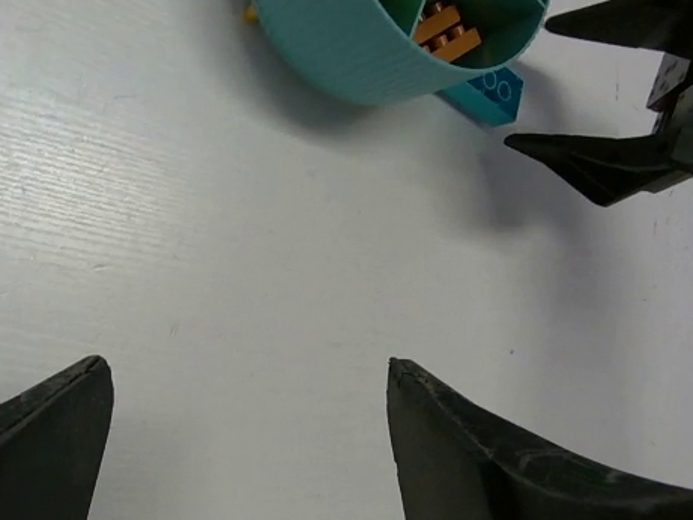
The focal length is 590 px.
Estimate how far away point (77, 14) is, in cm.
27.6
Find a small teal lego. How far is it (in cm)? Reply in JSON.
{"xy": [487, 99], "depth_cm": 38.9}
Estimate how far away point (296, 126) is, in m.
0.34
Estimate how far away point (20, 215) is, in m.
0.27
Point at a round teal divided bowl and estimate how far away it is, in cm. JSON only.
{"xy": [325, 20], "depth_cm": 27.0}
